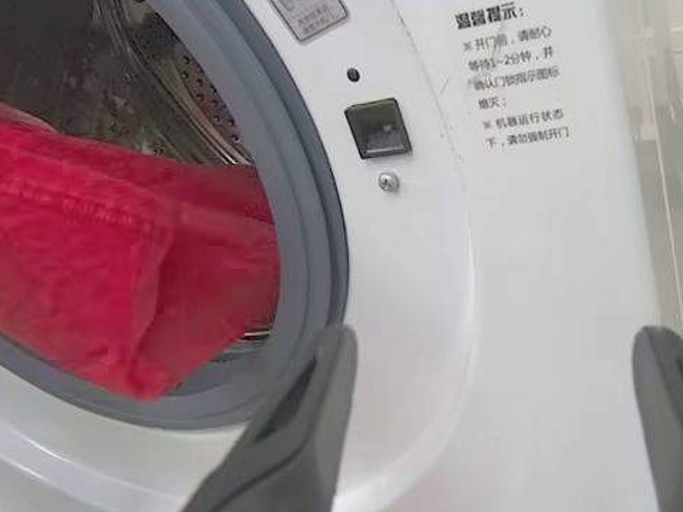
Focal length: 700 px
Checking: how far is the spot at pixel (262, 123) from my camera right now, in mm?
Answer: About 286mm from the camera.
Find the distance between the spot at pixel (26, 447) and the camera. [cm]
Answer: It's roughly 53.0cm from the lens.
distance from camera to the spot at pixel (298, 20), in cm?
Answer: Depth: 25.7cm.
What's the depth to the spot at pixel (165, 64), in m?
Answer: Its depth is about 0.715m.
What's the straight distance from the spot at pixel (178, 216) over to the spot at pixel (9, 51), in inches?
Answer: Somewhere around 15.4in.
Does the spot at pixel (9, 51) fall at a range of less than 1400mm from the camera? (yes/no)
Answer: yes
